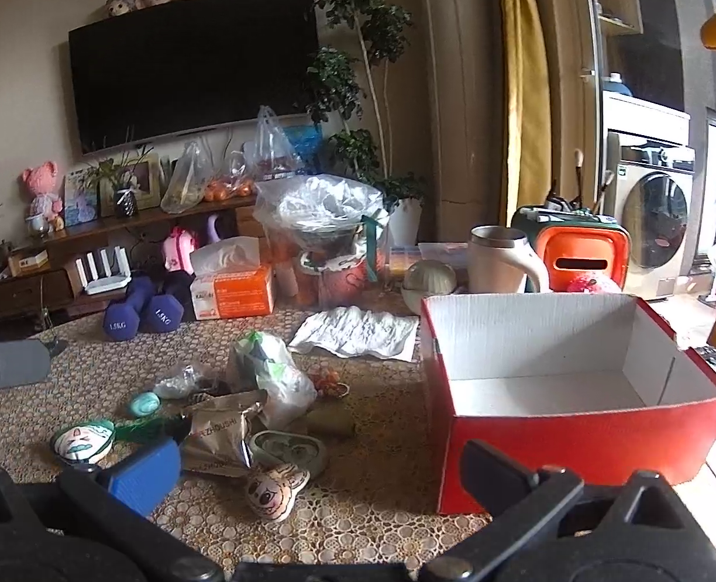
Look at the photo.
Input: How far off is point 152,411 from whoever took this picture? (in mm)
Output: About 464 millimeters.
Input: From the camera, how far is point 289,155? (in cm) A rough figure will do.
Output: Looks like 188 centimeters.
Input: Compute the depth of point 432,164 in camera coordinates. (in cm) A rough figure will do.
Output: It's about 201 centimeters away.
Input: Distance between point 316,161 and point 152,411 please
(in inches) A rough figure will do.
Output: 70 inches or so.
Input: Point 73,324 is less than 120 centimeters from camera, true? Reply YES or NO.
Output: YES
